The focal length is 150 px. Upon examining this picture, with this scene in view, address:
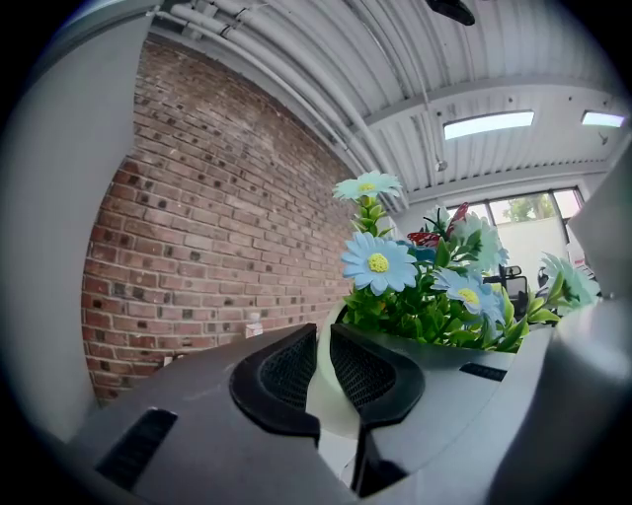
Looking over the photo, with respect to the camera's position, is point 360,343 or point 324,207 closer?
point 360,343

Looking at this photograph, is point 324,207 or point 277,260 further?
point 324,207

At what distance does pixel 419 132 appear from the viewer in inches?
54.52

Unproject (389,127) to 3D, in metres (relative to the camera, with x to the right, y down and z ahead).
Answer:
(0.863, -1.533, 1.409)

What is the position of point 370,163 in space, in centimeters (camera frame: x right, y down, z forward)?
(62.6, -108.3, 159.3)

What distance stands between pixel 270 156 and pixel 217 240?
2.090ft

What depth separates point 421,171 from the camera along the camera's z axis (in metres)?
2.04

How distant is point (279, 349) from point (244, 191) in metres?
0.83

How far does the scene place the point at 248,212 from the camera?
714mm

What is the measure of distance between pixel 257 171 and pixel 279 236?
16.05 inches

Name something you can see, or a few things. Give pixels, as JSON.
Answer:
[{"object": "flowers", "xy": [409, 280]}]

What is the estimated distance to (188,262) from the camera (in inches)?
19.10

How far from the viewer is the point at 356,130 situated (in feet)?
4.49

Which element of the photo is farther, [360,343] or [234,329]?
[234,329]

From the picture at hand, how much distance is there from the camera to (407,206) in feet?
8.18

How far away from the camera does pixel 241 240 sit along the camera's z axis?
2.216 ft

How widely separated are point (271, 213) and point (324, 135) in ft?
4.05

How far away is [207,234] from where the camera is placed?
55.7 cm
